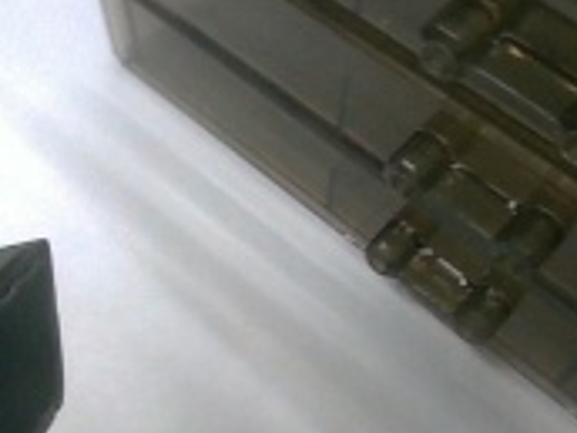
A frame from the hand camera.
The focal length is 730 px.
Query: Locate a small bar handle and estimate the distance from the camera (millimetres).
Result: x=464, y=276, 162 millimeters
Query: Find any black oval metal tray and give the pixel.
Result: I can't see the black oval metal tray here.
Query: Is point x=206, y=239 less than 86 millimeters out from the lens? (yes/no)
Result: no
